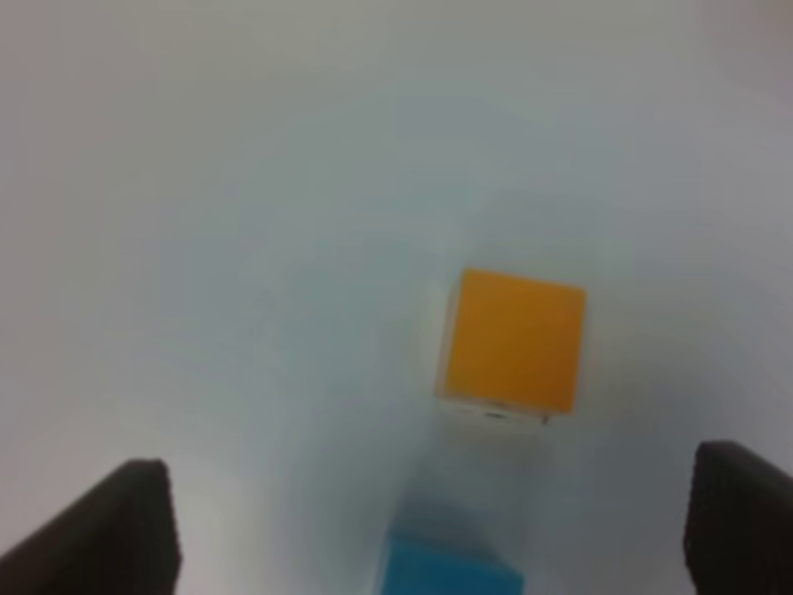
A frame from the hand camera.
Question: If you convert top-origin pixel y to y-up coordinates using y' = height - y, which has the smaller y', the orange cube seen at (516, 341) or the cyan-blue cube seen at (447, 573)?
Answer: The cyan-blue cube.

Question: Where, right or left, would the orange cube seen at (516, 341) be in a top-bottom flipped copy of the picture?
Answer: Right.

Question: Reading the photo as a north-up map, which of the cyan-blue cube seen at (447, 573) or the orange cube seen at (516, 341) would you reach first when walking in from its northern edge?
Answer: The orange cube.

